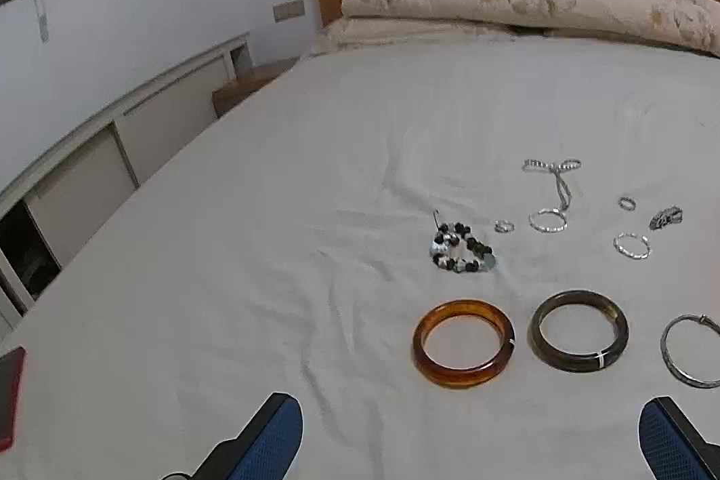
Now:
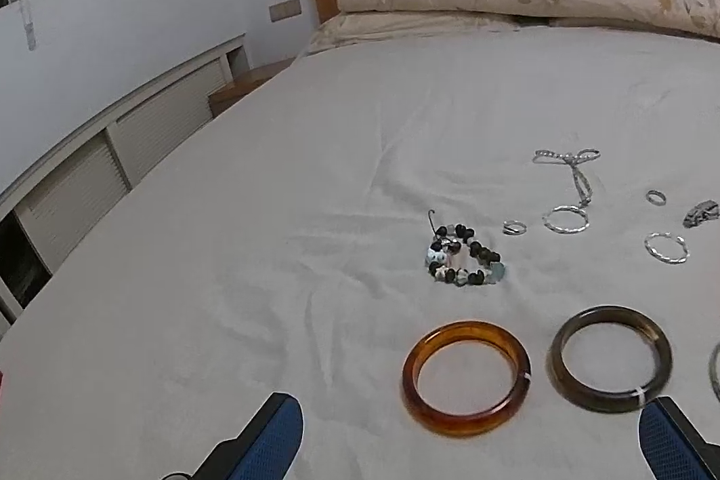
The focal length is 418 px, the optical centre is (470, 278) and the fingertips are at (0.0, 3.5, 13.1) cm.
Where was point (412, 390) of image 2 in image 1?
[421, 351]
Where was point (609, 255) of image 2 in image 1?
[583, 251]
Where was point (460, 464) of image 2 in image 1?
[458, 409]
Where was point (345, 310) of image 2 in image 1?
[362, 291]
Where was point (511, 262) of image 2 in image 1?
[500, 254]
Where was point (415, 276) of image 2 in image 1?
[421, 265]
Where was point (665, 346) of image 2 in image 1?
[623, 323]
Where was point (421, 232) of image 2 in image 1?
[425, 229]
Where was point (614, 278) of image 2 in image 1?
[586, 270]
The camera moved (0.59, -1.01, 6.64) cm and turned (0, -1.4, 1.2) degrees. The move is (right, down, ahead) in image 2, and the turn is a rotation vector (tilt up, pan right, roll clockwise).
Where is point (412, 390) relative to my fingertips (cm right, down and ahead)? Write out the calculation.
Match in image 1: (421, 351)
Lens distortion: small
Without the rotation = (421, 351) rotated by (0, 1.4, -1.2) degrees = (433, 352)
Disparity in y = 352 - 390 = -38 px
Pixels from centre = 352 - 278 = 74 px
Depth = (focal length * move down - pixels from centre * move ahead) / disparity = (418 * (-1.01) - 74 * 6.64) / (-38) = (-422.18 - 491.36) / (-38) = -913.54 / (-38) = 24.0 cm
Right of the camera: about -3.5 cm
Down from the camera: about 6.6 cm
Offset = (right, down, depth) - fingertips = (-3.5, 6.6, 24.0) - (0.0, 3.5, 13.1) = (-3.5, 3.1, 10.9) cm
Between the fingers? no
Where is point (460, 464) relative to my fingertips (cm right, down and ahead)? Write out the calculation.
Match in image 1: (458, 409)
Lens distortion: too large to triangulate
Depth: about 20.6 cm
Right of the camera: about -0.5 cm
Down from the camera: about 9.8 cm
Offset = (right, down, depth) - fingertips = (-0.5, 9.8, 20.6) - (0.0, 3.5, 13.1) = (-0.5, 6.3, 7.5) cm
Between the fingers? no
